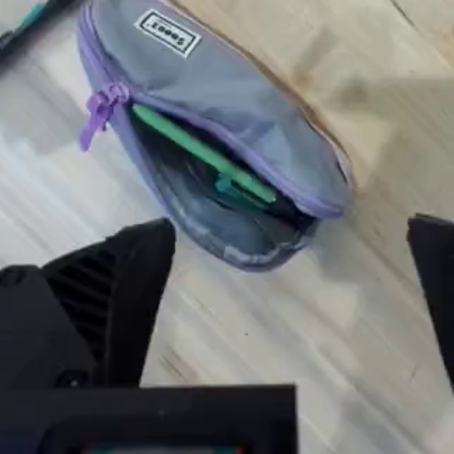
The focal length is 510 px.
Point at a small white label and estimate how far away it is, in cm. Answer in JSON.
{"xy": [180, 39], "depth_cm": 33.4}
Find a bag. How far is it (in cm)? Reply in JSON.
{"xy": [161, 66], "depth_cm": 32.0}
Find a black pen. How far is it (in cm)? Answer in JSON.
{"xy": [16, 38], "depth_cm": 39.9}
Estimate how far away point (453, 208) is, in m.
0.39
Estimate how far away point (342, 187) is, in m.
0.34
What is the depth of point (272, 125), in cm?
31.3
